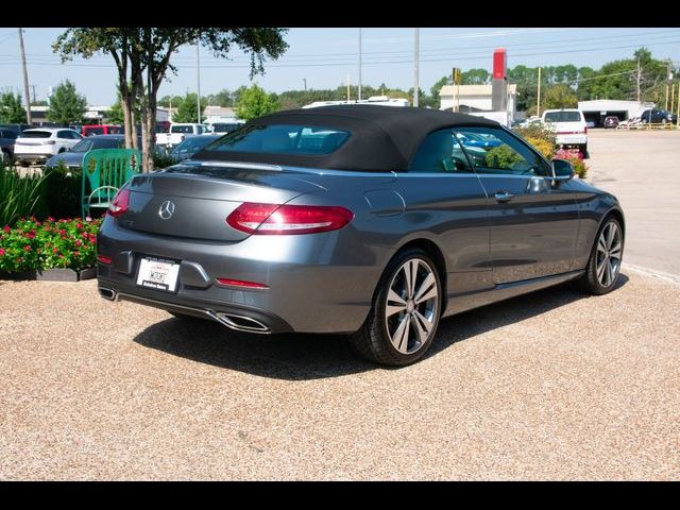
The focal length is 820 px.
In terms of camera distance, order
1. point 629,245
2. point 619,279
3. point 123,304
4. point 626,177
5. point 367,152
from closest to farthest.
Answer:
point 367,152 < point 123,304 < point 619,279 < point 629,245 < point 626,177

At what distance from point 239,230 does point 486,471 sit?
176 cm

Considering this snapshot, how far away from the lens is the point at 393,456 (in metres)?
3.61

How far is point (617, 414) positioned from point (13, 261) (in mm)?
5149

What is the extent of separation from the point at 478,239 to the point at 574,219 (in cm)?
151

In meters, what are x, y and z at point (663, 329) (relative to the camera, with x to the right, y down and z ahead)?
(2.36, 0.55, 5.95)

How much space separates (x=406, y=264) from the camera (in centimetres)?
481

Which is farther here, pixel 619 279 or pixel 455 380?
pixel 619 279

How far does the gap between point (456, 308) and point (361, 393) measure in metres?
1.21

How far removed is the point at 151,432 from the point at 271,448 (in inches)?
23.4

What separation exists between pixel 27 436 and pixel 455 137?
3311 millimetres

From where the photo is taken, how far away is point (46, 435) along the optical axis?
3.76 m

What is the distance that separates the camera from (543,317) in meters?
6.33

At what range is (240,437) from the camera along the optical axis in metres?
3.79

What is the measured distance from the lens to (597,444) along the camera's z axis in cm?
379

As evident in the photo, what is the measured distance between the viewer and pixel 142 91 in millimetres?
12859

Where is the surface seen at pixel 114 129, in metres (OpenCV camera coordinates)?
(-12.13, -6.76, 43.81)

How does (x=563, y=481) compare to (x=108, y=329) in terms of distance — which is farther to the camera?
(x=108, y=329)

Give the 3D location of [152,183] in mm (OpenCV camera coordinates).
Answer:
(-1096, -419, 4766)

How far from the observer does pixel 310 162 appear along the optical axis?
480cm

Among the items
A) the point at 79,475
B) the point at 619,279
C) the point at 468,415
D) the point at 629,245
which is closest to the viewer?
the point at 79,475

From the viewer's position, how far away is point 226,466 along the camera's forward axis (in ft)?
11.4

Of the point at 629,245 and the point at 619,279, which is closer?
the point at 619,279
